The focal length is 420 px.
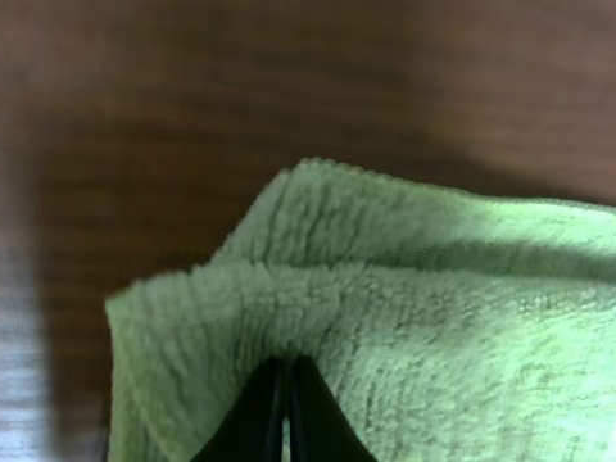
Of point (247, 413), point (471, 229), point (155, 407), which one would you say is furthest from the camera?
point (471, 229)

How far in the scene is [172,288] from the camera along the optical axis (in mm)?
85

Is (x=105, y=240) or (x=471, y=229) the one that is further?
(x=471, y=229)

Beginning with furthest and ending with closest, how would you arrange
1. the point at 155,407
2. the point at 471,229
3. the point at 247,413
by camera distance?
the point at 471,229 → the point at 155,407 → the point at 247,413

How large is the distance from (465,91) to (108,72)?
3.24 inches

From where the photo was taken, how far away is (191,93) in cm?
8.4

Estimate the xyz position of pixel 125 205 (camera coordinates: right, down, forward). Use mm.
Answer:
(-38, -5, 83)

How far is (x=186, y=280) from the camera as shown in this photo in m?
0.086

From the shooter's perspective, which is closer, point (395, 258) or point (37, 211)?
point (37, 211)

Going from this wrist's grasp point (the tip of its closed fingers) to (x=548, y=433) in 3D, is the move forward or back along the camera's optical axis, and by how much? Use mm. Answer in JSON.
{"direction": "forward", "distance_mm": 26}

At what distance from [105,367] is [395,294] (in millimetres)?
67

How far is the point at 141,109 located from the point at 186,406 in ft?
0.207

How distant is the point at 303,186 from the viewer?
0.302 ft

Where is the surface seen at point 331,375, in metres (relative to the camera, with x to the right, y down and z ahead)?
(0.005, 0.034, 0.098)

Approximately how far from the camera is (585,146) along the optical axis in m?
0.121

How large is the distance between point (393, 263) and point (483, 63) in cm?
5.5

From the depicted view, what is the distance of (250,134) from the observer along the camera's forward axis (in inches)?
3.53

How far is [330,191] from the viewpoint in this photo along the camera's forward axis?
3.69 inches

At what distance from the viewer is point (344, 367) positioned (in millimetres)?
99

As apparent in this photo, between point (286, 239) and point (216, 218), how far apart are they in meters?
0.016

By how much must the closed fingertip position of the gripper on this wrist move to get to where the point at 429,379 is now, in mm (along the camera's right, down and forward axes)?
(37, 3, 11)

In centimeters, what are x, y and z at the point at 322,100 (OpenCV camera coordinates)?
(0.3, -2.9, 9.4)

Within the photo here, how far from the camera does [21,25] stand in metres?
0.073

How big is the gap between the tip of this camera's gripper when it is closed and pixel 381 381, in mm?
26

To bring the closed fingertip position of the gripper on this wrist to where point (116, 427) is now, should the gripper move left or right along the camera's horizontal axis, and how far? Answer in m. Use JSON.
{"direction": "left", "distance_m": 0.035}

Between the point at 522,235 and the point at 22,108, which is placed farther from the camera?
the point at 522,235

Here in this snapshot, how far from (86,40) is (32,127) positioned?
0.020m
